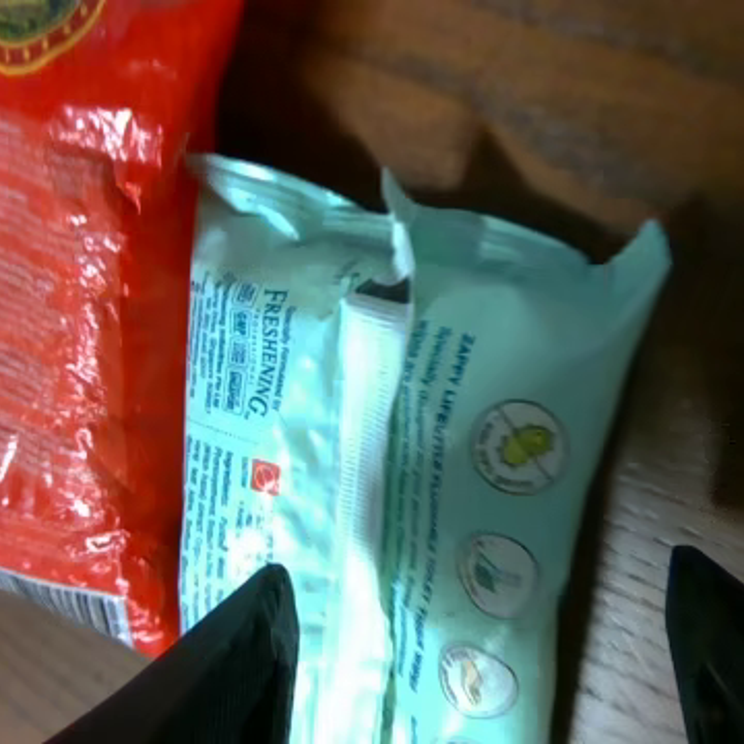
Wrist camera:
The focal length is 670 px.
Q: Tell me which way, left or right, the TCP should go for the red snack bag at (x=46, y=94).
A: left
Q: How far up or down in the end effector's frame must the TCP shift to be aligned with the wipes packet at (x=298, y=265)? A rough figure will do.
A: up 0.04 m
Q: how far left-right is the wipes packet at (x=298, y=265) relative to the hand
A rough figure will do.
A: left 0.03 m
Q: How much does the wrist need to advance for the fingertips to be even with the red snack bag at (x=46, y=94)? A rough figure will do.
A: 0.04 m
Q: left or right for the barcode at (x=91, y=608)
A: left
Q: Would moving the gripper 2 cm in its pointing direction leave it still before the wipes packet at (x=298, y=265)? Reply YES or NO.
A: YES
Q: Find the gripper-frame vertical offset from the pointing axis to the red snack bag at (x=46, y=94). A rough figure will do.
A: up 0.07 m
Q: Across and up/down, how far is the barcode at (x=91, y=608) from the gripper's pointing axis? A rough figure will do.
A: left 0.07 m, down 0.03 m
